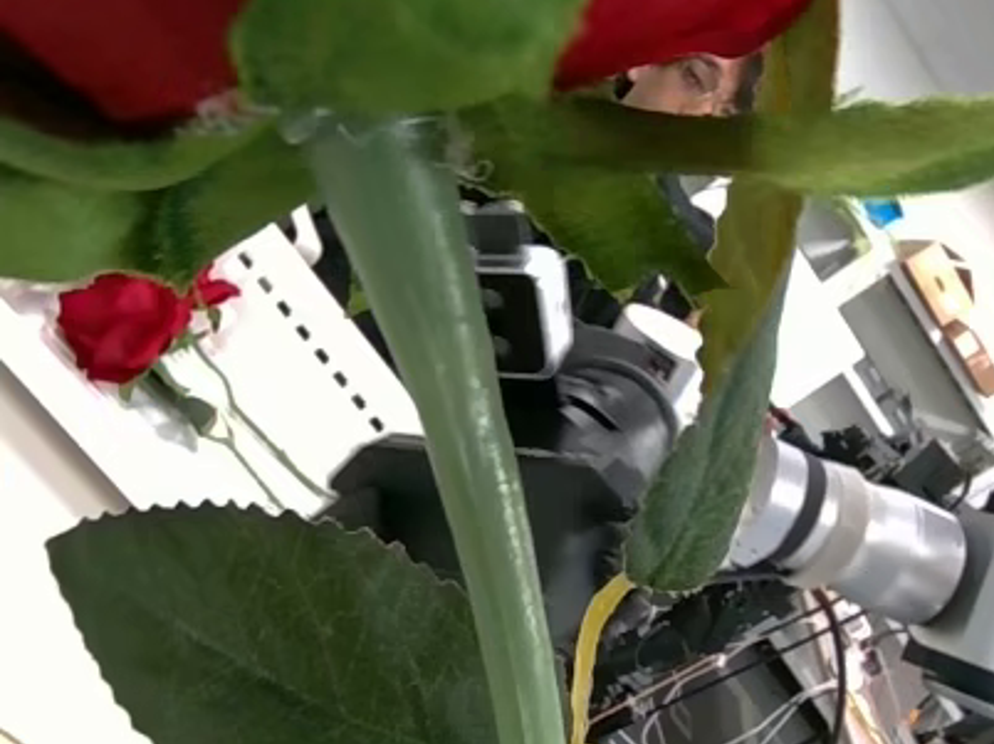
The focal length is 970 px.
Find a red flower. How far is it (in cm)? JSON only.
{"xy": [112, 325], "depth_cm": 64.1}
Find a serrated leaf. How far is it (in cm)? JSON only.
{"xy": [394, 703], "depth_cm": 10.7}
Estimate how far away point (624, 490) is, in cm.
32.5
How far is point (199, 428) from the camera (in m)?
0.70
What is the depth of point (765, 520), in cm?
52.2
